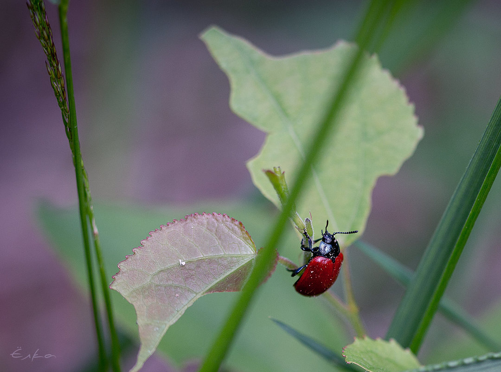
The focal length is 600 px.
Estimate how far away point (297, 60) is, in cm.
9.0
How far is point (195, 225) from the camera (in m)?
0.07
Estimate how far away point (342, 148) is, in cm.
8.9
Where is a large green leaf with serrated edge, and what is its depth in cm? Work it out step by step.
Location: (302, 109)
Opposite edges: (210, 29), (379, 176)
Size in pixels = sqrt((379 - 210)^2 + (176 - 29)^2) = 224 px
Real size: about 3.3 cm
Depth = focal length * real size / size in pixels = 600 * 3.3 / 224 = 8.8 cm
